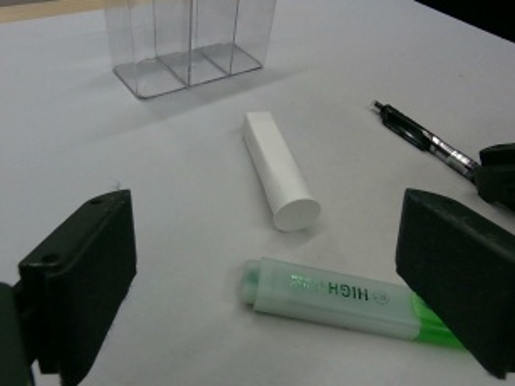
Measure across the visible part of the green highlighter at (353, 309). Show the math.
Physical size ~ 2.5 cm
Edges: (350, 330), (360, 277)
Size in the image = sqrt((360 - 350)**2 + (330 - 277)**2) = 54 px
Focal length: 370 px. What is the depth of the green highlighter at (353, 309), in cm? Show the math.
Depth = focal length * physical size / size in the image = 370 * 2.5 / 54 = 17.1 cm
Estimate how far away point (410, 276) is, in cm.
9.3
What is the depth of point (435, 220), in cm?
8.3
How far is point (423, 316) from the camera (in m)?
0.16
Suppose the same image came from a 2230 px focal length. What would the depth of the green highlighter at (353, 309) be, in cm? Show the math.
Depth = focal length * physical size / size in the image = 2230 * 2.5 / 54 = 103.2 cm
